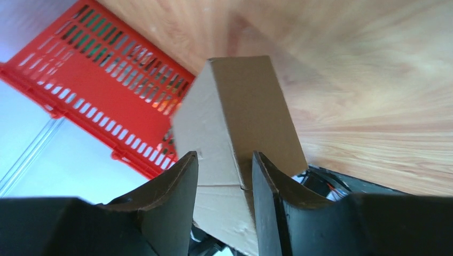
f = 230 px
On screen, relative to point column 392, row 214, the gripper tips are higher.
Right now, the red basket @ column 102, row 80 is 43 cm from the gripper tips.
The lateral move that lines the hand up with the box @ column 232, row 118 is 1 cm to the right.
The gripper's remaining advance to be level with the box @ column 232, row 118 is 2 cm.
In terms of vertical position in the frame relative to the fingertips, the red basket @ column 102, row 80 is further up.
